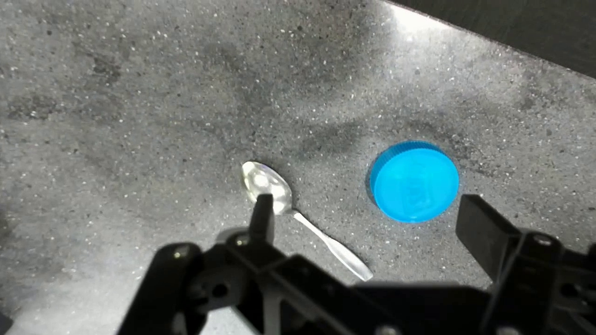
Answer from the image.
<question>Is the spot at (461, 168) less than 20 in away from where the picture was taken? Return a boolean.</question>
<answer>true</answer>
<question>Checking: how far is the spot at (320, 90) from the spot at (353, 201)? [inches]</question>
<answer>4.2 in</answer>
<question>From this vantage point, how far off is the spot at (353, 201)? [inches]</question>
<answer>12.5 in</answer>
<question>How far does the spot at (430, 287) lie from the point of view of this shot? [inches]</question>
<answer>3.8 in</answer>
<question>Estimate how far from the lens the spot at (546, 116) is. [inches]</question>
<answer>11.1 in</answer>
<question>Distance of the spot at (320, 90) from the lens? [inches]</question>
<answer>10.8 in</answer>
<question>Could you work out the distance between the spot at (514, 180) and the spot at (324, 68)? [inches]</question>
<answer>7.8 in</answer>
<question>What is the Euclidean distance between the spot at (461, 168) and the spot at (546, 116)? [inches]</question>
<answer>3.0 in</answer>
